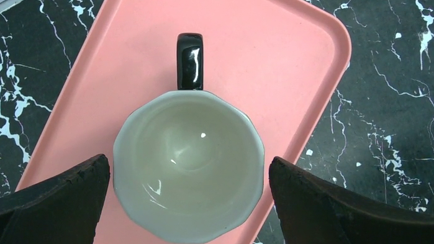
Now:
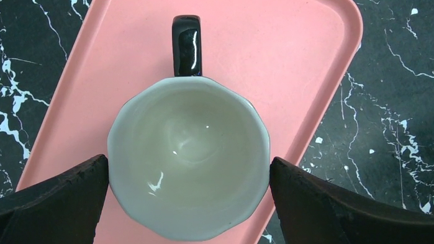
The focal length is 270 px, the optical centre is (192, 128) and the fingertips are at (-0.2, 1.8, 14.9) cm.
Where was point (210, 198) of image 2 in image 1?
[207, 202]
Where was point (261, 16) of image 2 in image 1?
[258, 34]
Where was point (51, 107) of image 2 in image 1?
[54, 113]
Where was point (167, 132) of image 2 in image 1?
[166, 141]
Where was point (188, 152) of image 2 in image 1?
[185, 160]
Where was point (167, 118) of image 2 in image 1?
[167, 128]
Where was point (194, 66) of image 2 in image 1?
[195, 80]
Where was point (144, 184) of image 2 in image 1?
[145, 189]
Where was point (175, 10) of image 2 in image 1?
[176, 25]
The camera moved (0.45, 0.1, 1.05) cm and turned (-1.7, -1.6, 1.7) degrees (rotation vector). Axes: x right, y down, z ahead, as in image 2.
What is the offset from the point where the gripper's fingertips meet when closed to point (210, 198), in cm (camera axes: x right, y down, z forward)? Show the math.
Same point in image 1: (207, 202)
Lens distortion: small
Corrected for the turn = (207, 202) rotated by (1.7, 1.6, -1.7) degrees = (216, 193)
Parallax in x = 216 - 210 = 6 px, too small to triangulate
Depth by eye: about 14.1 cm
Right of the camera = (x - centre x) * depth / focal length = (210 - 192) * 14.1 / 270 = 0.9 cm
Down from the camera = (y - centre y) * depth / focal length = (198 - 128) * 14.1 / 270 = 3.7 cm
From the fingertips = (right, down, depth) - fingertips = (0.9, 3.7, 14.1) - (-0.2, 1.8, 14.9) = (1.1, 1.9, -0.8) cm
Would closing now pinch that exact spot? yes
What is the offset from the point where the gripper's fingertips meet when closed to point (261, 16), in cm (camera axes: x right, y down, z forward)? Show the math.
Same point in image 1: (258, 34)
Lens distortion: small
Corrected for the turn = (258, 34) rotated by (1.7, 1.6, -1.7) degrees = (264, 22)
Parallax in y = 22 - 16 = 6 px, too small to triangulate
Depth by eye: about 23.2 cm
Right of the camera = (x - centre x) * depth / focal length = (261 - 192) * 23.2 / 270 = 5.9 cm
Down from the camera = (y - centre y) * depth / focal length = (16 - 128) * 23.2 / 270 = -9.6 cm
From the fingertips = (right, down, depth) - fingertips = (5.9, -9.6, 23.2) - (-0.2, 1.8, 14.9) = (6.1, -11.4, 8.3) cm
Would closing now pinch that exact spot? no
